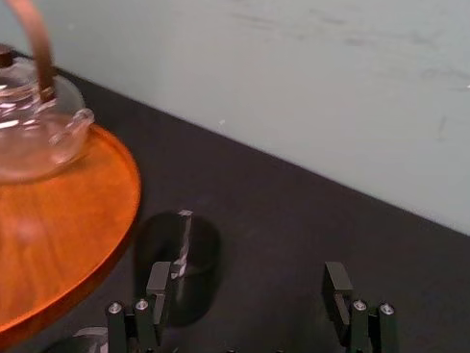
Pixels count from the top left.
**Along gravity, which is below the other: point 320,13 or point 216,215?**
point 216,215

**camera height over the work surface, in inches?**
10.2 in

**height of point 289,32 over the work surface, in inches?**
6.1 in

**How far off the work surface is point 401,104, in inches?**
4.5 in

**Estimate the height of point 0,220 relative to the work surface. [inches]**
0.0 in

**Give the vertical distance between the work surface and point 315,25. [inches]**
6.6 in

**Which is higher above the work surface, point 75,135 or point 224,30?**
point 224,30

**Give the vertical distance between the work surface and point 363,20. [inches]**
7.3 in

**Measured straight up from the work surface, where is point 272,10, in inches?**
6.8 in

